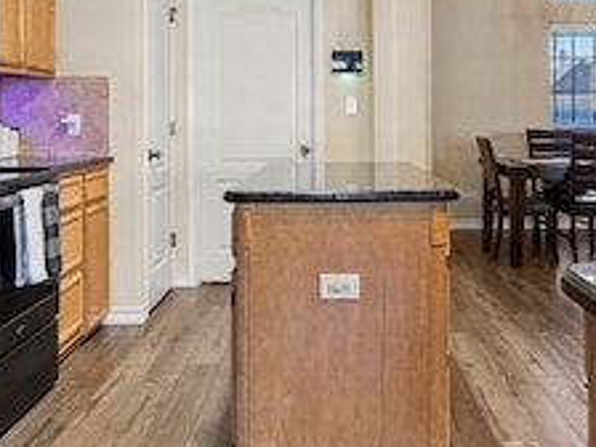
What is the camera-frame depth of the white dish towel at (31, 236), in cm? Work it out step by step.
Opposite edges: (28, 188), (33, 284)
Physical size across the view: about 35.6 cm
Size in the image = sqrt((33 - 28)^2 + (284 - 188)^2) = 96 px
Focal length: about 800 px
Depth = focal length * physical size / size in the image = 800 * 35.6 / 96 = 296.7 cm
